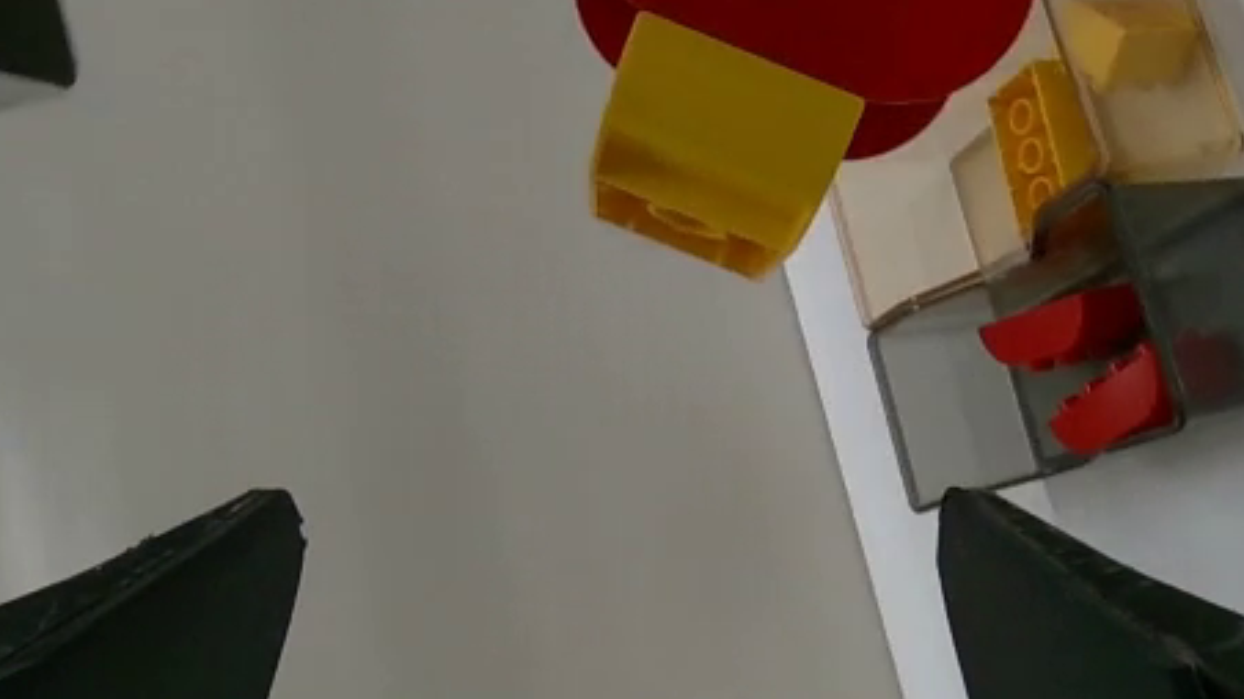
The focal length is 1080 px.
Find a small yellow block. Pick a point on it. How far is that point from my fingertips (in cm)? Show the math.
Where the fingertips would meet: pixel (609, 515), depth: about 14.9 cm
Small yellow block: pixel (719, 147), depth: about 14.3 cm
Ahead = object depth - fingertip depth = 14.3 - 14.9 = -0.6 cm
Right of the fingertips: about 1.5 cm
Down from the fingertips: about -5.0 cm
Distance = sqrt(ahead^2 + right^2 + down^2) = sqrt((-0.6)^2 + 1.5^2 + (-5.0)^2) = 5.3 cm
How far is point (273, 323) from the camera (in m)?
0.589
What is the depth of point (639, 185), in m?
0.150
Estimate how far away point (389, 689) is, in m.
0.547
